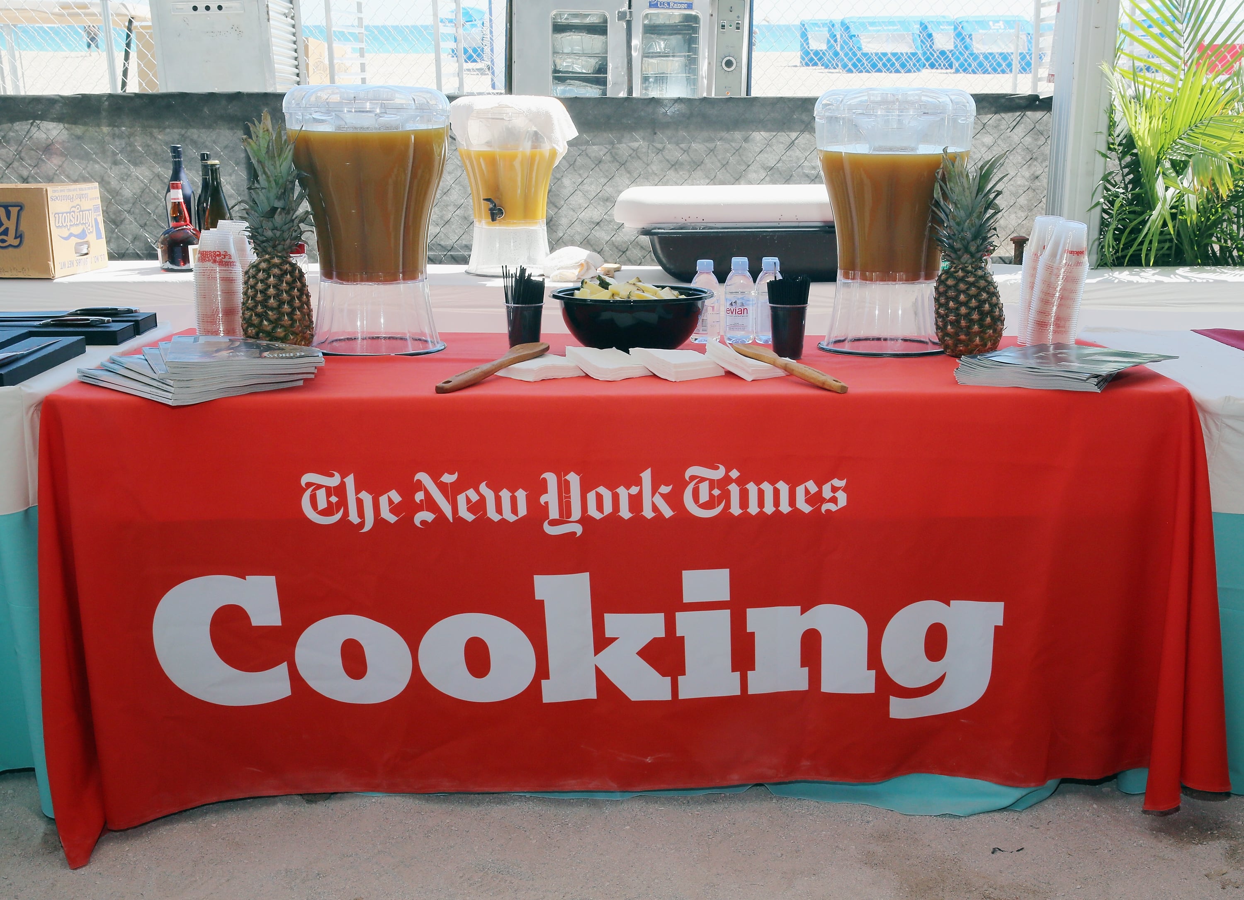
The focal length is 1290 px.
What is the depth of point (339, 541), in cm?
214.7
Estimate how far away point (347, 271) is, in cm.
237.3
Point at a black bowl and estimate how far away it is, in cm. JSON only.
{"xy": [633, 319], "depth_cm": 233.7}
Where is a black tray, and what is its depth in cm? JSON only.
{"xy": [749, 244], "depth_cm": 302.3}
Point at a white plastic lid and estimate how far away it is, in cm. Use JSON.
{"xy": [723, 203], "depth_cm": 304.8}
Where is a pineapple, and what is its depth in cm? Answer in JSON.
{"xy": [274, 242], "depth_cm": 232.6}
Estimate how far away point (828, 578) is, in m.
2.172
